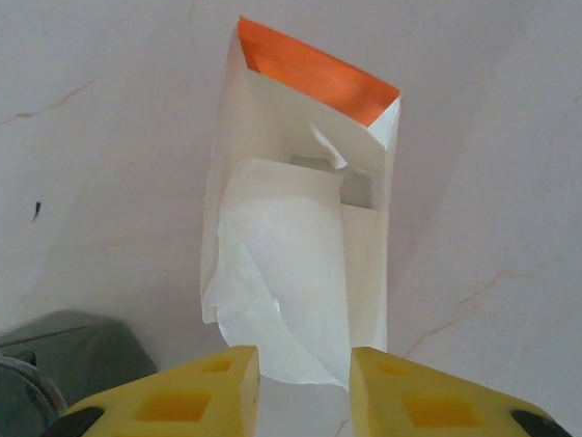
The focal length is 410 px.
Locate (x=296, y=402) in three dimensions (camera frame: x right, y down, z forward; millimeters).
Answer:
(3, 104, 230)

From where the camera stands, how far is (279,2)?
254mm

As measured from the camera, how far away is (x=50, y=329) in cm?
22.9

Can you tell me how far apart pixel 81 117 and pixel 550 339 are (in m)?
0.309

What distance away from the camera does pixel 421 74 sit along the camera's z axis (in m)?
0.253

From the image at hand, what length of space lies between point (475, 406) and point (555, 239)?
226 mm

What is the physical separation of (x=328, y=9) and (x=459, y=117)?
0.106 m

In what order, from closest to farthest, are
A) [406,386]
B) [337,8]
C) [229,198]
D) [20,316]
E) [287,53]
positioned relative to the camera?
[406,386] → [287,53] → [229,198] → [20,316] → [337,8]

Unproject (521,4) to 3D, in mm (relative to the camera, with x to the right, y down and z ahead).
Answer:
(150, -140, 261)

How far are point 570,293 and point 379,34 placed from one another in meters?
0.198

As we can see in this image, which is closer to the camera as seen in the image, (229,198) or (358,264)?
(229,198)

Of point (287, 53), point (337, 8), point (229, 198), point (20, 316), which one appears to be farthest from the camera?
point (337, 8)

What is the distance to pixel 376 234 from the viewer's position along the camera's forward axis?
0.789 ft

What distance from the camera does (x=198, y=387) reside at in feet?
0.233

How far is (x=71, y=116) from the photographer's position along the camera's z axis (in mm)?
241

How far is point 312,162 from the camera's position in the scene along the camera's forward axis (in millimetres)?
241

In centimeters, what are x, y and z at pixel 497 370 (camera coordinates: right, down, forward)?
(12.2, 9.0, 23.6)

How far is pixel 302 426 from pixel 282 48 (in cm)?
20.1

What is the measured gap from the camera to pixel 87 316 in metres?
0.230

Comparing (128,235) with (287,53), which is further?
(128,235)

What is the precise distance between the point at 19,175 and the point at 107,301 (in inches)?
3.51

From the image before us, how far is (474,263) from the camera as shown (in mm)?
242
